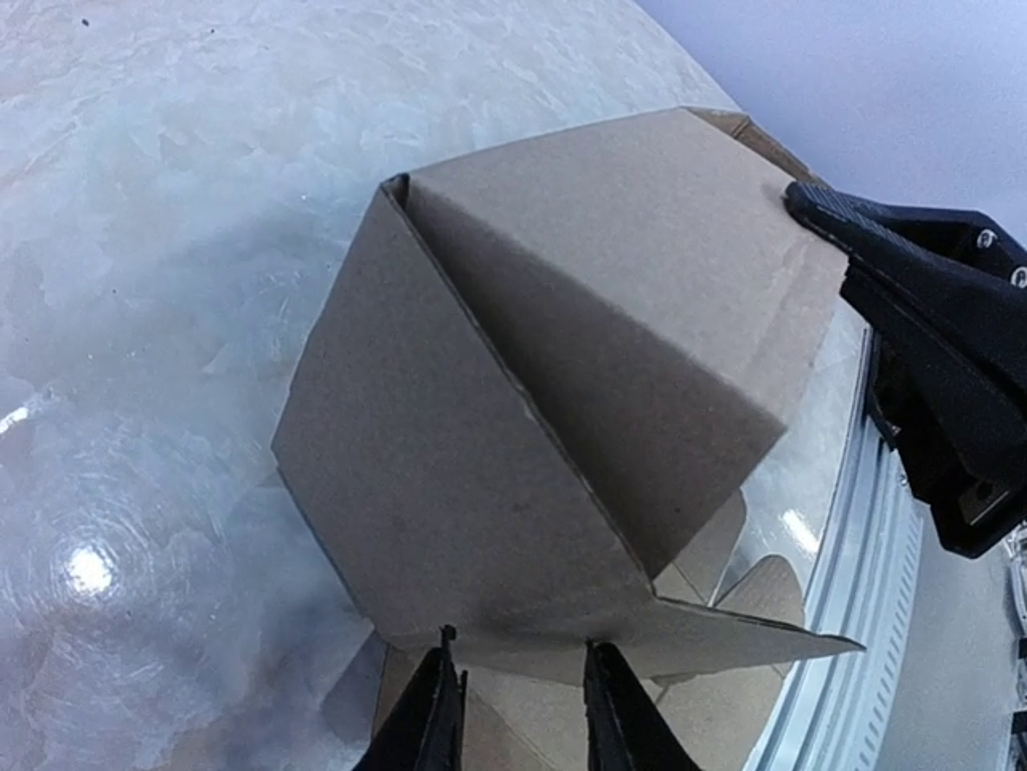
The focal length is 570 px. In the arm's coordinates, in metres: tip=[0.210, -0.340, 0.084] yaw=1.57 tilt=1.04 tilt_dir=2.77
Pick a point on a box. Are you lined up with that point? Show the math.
Box: at (568, 330)
Spot straight below the gripper: (387, 661)
Gap right in the picture: about -0.019 m, after correcting for the viewing angle (in raw pixels, the point is right of the landing spot)
Gap up in the picture: about 0.040 m
Picture right, in the arm's axes = (cos(yaw), sin(yaw)) = (cos(1.57), sin(1.57)) = (0.001, 1.000)
Picture up, in the arm's axes = (-sin(yaw), cos(yaw)) = (-1.000, 0.001)
Move = gap right * picture right + gap up * picture up = -0.019 * (0.001, 1.000) + 0.040 * (-1.000, 0.001) = (-0.040, -0.019) m
Target = tip + move = (0.210, -0.340) + (-0.040, -0.019) = (0.170, -0.359) m
Distance to move = sqrt((-0.040)^2 + (-0.019)^2) = 0.044 m
Lined up (within 0.02 m)? 0.044 >= 0.02, so no
